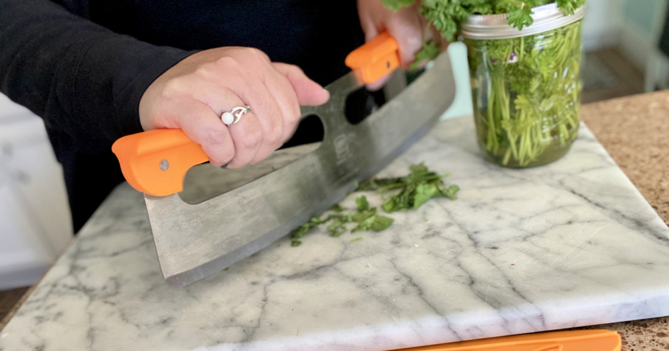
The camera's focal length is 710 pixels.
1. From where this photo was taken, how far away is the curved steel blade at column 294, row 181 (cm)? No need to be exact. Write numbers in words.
fifty-five centimetres
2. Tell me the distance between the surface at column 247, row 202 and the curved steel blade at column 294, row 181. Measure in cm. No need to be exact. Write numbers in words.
five centimetres
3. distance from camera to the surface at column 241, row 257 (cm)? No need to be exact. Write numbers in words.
fifty-three centimetres
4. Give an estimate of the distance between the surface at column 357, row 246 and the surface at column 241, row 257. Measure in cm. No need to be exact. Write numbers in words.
nine centimetres
